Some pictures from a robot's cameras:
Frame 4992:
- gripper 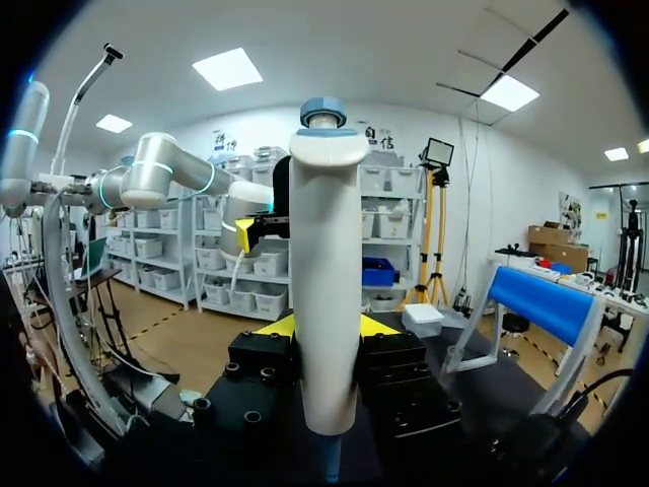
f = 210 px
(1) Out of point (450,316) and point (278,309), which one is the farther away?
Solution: point (278,309)
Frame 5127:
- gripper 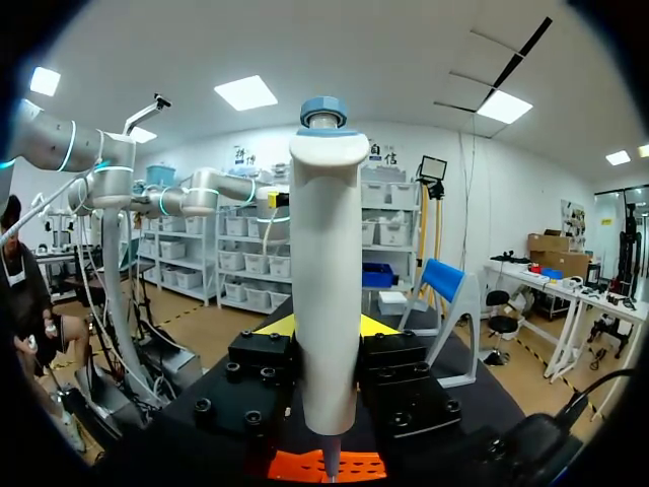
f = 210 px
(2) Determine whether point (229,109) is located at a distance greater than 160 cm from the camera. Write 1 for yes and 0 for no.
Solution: 1
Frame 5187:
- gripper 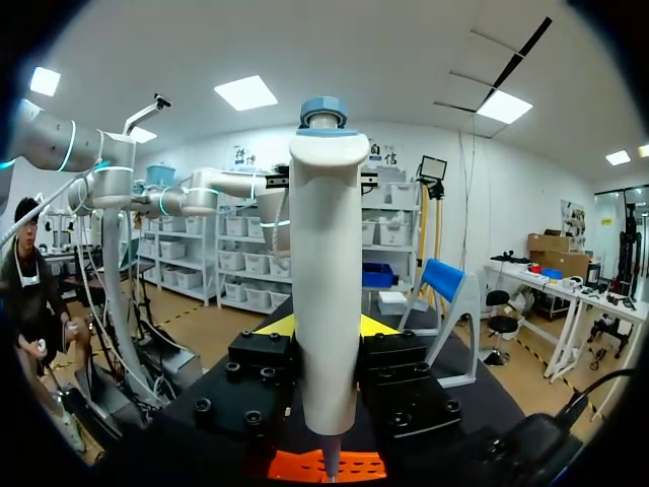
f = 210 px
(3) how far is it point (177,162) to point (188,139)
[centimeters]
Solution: 49 cm
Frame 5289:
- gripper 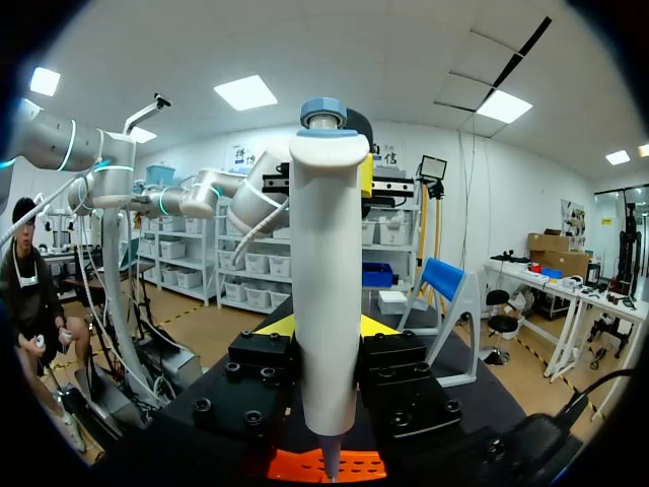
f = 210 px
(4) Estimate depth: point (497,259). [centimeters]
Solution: 194 cm
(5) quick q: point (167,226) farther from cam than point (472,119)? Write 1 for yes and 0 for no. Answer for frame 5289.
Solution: 1
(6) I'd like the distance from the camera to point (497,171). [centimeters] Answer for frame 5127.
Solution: 235 cm
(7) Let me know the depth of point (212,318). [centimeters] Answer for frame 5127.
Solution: 215 cm
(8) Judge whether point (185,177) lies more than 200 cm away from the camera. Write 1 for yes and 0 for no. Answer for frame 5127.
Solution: 1
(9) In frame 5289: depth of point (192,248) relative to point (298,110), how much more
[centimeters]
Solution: 58 cm
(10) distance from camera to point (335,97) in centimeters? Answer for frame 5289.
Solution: 213 cm
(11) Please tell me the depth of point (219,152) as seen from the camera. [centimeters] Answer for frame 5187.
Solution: 297 cm
